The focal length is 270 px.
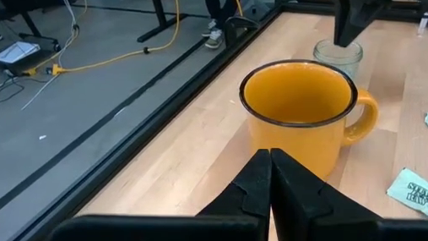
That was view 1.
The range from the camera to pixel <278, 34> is 0.59 m.
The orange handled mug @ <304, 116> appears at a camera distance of 0.32 m.
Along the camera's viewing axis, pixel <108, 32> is 3.33 m out.
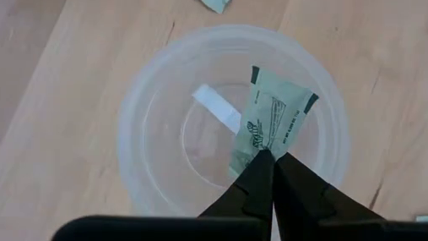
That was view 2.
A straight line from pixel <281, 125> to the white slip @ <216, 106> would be 0.08 m long.
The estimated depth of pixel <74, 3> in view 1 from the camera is 4.54 m.
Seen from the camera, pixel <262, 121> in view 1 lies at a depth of 0.24 m.
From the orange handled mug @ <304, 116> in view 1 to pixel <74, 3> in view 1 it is 5.17 m.
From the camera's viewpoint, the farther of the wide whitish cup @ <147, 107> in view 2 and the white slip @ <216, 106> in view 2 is the white slip.
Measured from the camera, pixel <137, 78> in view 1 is 2.37 m away.
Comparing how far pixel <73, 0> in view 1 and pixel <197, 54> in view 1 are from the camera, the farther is pixel <73, 0> in view 1.
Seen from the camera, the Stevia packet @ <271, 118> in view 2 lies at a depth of 0.10 m.
